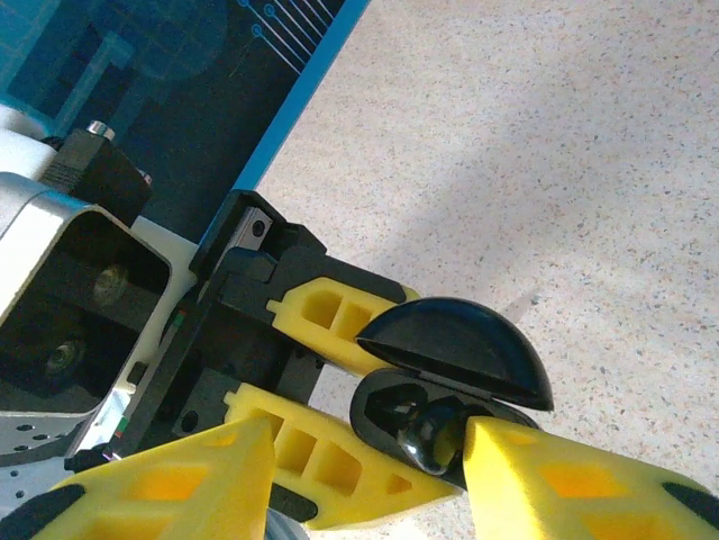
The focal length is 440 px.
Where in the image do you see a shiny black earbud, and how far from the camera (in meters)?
(425,441), 0.090 meters

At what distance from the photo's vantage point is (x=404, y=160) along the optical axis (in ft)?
1.652

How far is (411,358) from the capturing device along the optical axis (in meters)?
0.101

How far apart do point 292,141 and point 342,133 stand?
101mm

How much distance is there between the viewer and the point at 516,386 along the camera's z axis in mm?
89

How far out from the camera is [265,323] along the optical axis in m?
0.135

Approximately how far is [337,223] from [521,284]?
0.790ft

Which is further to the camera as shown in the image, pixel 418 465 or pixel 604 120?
pixel 604 120

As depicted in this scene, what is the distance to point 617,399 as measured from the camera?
29.8 centimetres

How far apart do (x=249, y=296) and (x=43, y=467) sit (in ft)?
1.236

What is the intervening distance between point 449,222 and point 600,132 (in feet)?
0.494

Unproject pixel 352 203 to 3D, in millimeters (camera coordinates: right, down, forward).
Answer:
(-11, -86, 528)

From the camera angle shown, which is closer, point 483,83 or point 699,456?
point 699,456

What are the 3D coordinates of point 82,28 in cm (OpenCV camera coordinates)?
(-34.2, -30.2, 53.4)

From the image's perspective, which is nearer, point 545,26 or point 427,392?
point 427,392

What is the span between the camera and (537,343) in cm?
34.3

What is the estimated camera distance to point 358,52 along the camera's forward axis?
64.3 centimetres

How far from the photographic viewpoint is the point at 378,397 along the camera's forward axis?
0.107 meters
